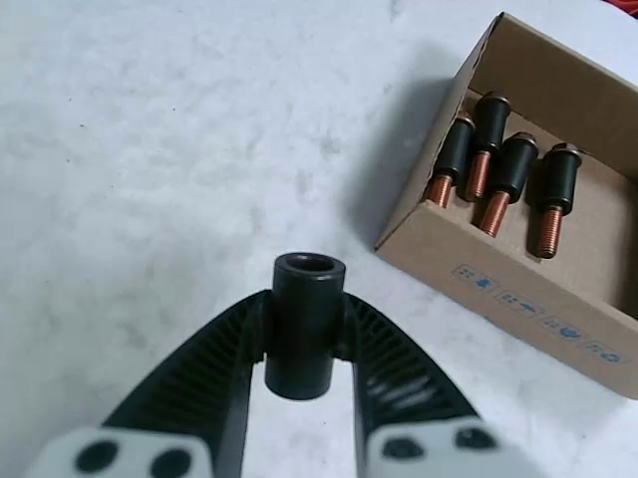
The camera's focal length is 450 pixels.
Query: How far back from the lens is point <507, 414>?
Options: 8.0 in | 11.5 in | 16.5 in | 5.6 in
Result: 8.0 in
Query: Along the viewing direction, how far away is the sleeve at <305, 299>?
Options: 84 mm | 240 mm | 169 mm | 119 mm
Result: 119 mm
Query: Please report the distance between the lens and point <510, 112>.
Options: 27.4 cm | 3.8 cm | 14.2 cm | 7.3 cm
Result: 27.4 cm
